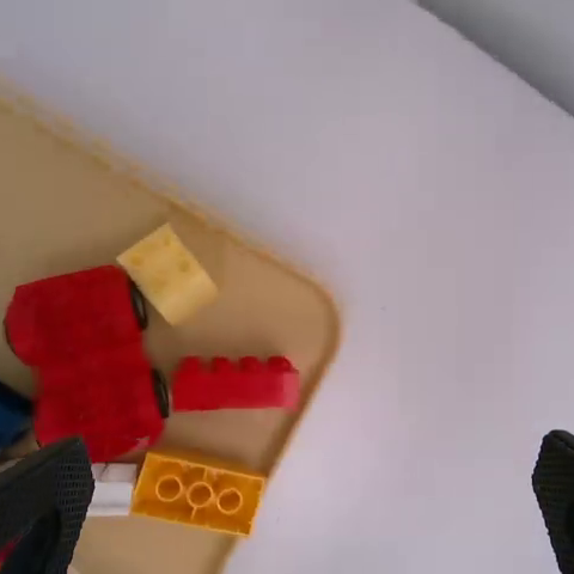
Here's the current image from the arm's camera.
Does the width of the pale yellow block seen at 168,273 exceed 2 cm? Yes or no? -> yes
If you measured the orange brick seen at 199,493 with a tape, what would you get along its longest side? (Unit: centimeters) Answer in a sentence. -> A ruler laid along the orange brick seen at 199,493 would read about 6.5 cm.
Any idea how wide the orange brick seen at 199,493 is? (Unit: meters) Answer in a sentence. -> The orange brick seen at 199,493 has a width of 0.034 m.
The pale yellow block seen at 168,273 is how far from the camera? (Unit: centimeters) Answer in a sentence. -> The pale yellow block seen at 168,273 sits 24.7 cm from the camera.
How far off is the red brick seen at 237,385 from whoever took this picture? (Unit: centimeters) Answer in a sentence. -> The depth of the red brick seen at 237,385 is 24.0 cm.
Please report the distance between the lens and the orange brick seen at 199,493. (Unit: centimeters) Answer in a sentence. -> The orange brick seen at 199,493 lies at roughly 24.4 cm from the camera.
